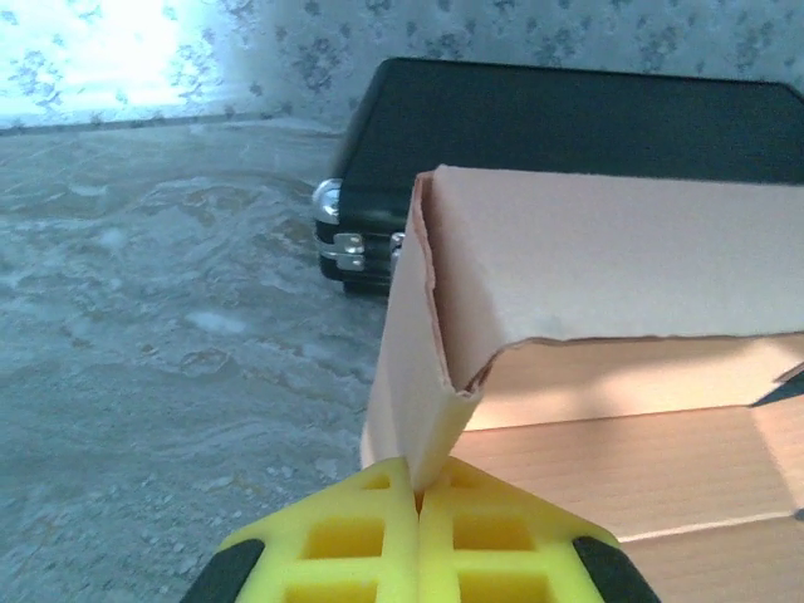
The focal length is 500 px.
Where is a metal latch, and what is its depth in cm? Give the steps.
Position in the image: (347, 248)
Edges: (320, 254), (363, 251)
Span in pixels = √((363 − 320)² + (254 − 251)²) = 43 px
Physical span ≈ 2.2 cm
Distance from the camera = focal length × physical span ÷ span in pixels = 500 × 2.2 ÷ 43 = 25.6 cm
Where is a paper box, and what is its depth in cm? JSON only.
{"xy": [618, 317], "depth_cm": 6.5}
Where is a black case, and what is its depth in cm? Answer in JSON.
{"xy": [429, 113], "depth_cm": 29.1}
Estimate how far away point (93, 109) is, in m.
0.43
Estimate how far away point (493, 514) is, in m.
0.07
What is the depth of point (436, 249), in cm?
7.7
